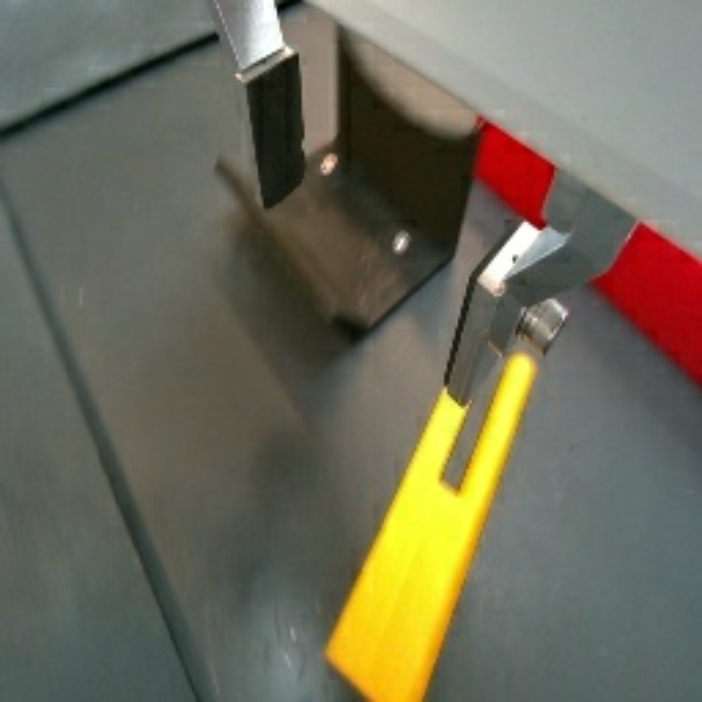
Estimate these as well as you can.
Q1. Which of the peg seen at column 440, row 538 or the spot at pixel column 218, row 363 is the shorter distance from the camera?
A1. the peg seen at column 440, row 538

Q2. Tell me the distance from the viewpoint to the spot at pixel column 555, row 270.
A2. 0.097 m

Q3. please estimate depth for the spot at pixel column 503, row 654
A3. 0.184 m

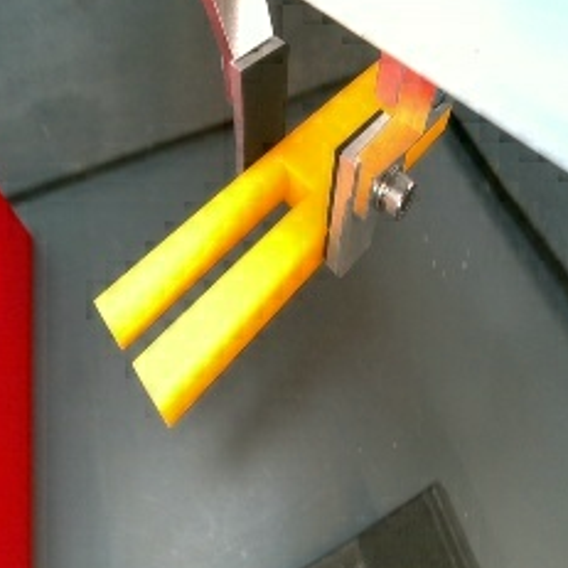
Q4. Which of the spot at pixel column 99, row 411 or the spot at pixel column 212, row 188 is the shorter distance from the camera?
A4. the spot at pixel column 99, row 411

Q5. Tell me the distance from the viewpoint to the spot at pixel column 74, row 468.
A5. 0.178 m

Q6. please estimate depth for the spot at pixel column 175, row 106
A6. 0.252 m

